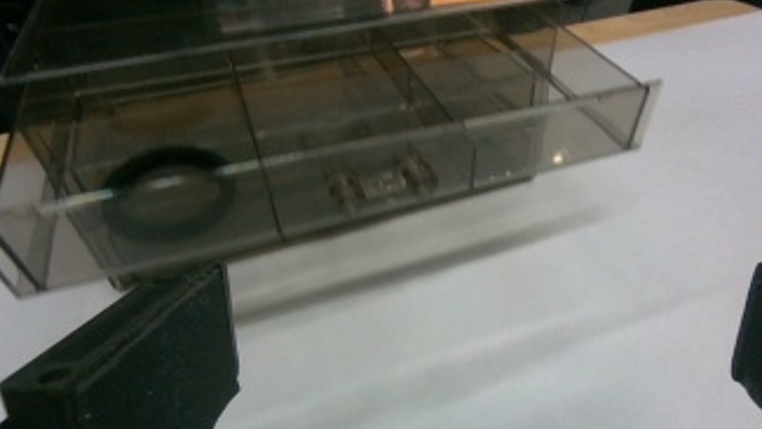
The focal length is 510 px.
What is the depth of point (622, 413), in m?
0.201
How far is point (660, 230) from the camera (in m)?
0.281
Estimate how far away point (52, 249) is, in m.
0.147
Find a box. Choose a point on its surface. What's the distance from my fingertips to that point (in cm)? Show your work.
Where the fingertips would meet: pixel (479, 294), depth ≈ 11.4 cm
Box: pixel (327, 120), depth ≈ 23.6 cm
Forward = object depth − fingertip depth = 23.6 − 11.4 = 12.2 cm
Right of the fingertips ≈ -6.0 cm
Down from the fingertips ≈ -7.2 cm
Straight-line distance = √(forward² + right² + down²) = √(12.2² + (-6.0)² + (-7.2)²) = 15.4 cm
